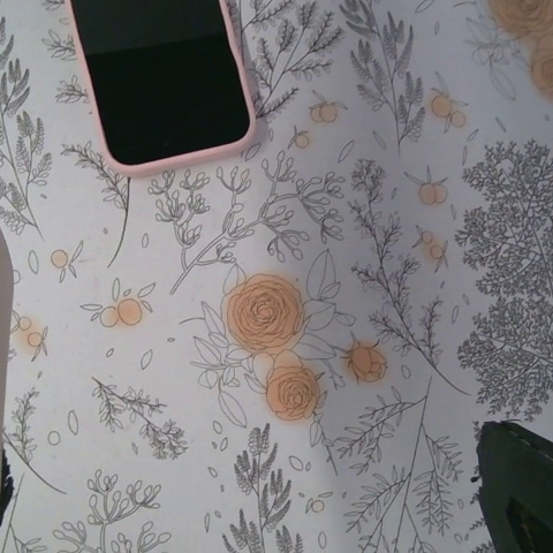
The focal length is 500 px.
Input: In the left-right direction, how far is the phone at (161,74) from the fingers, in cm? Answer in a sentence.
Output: The off-center distance of the phone at (161,74) from the gripper centerline is 4 cm to the left.
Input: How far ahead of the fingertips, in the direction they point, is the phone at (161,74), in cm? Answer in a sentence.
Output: Along the gripper's pointing direction, the phone at (161,74) lies ahead of the fingertips by 18 cm.
